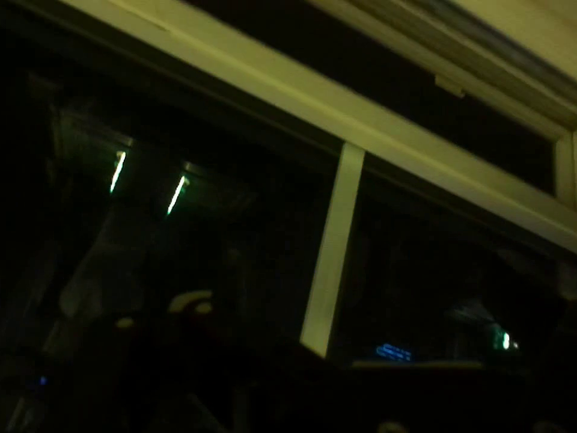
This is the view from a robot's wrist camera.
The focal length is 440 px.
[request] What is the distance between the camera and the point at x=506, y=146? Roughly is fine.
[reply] Its depth is about 45 centimetres.
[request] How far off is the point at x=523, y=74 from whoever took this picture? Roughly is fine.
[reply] It's about 43 centimetres away.
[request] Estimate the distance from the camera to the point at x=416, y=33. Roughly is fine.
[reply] It's 41 centimetres away.
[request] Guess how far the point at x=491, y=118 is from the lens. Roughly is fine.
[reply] 45 centimetres, roughly.
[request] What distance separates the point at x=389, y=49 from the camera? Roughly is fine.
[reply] The point at x=389, y=49 sits about 42 centimetres away.
